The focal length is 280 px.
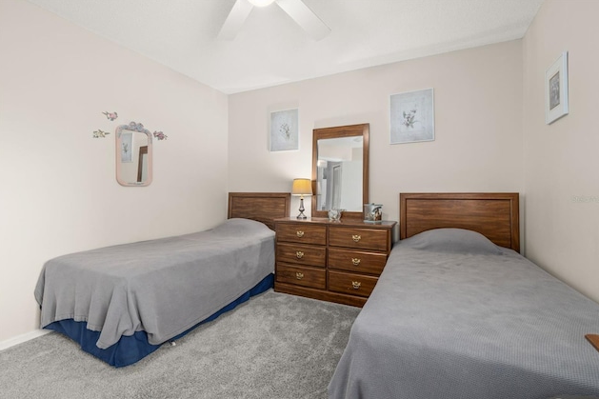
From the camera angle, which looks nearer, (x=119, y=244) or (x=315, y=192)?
(x=119, y=244)

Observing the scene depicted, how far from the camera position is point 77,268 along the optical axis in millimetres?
2008

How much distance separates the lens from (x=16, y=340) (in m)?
2.09

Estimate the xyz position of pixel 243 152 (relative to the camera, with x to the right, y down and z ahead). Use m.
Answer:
(-0.82, -0.68, 4.04)

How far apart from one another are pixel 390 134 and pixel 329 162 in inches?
30.3

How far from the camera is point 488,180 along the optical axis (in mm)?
2710

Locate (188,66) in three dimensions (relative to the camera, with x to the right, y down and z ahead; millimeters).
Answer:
(-1291, -1546, 3227)

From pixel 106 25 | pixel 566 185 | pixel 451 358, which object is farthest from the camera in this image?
pixel 106 25

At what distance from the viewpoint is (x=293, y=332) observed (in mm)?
2209

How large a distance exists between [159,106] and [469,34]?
325cm

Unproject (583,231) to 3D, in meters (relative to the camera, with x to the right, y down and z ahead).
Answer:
(1.57, 0.18, 1.53)

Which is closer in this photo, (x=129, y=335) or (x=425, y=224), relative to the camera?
(x=129, y=335)

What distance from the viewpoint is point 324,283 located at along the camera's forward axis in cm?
291

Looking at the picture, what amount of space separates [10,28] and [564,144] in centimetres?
392

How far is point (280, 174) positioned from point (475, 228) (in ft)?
7.57

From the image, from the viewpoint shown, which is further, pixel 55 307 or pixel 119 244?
pixel 119 244

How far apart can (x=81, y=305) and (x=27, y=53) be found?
1942mm

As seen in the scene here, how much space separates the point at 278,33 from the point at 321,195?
1784 millimetres

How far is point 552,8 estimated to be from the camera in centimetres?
191

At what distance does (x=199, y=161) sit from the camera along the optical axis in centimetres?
373

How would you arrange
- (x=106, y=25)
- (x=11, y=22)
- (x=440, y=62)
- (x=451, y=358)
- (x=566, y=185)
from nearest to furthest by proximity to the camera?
(x=451, y=358) < (x=566, y=185) < (x=11, y=22) < (x=106, y=25) < (x=440, y=62)

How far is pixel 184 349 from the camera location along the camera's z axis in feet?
6.51

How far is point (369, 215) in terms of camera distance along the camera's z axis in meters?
2.94
